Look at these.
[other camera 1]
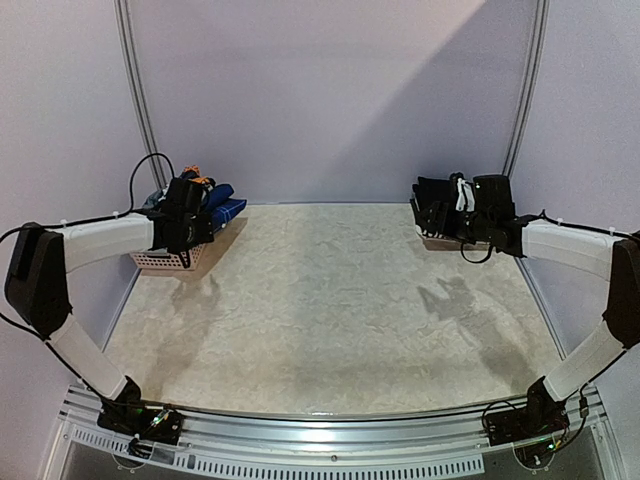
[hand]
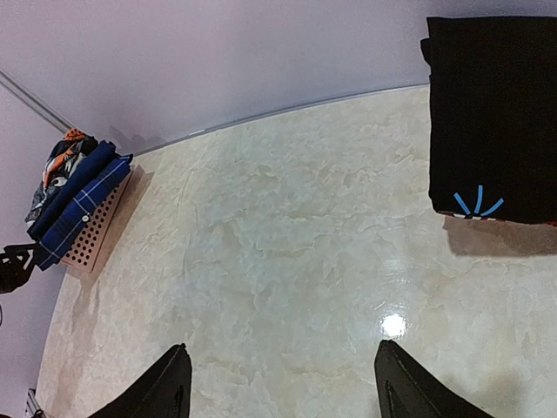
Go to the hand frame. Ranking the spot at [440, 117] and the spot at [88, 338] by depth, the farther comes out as the spot at [88, 338].
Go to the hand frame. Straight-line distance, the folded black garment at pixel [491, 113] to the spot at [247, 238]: 30.4 cm.
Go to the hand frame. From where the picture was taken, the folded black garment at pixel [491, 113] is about 18.0 cm away.
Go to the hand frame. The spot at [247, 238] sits 37.7 cm from the camera.
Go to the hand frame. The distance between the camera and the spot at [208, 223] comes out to 42.7 cm.
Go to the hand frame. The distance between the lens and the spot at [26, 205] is 58.7 cm.
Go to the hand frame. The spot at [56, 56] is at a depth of 43.6 cm.
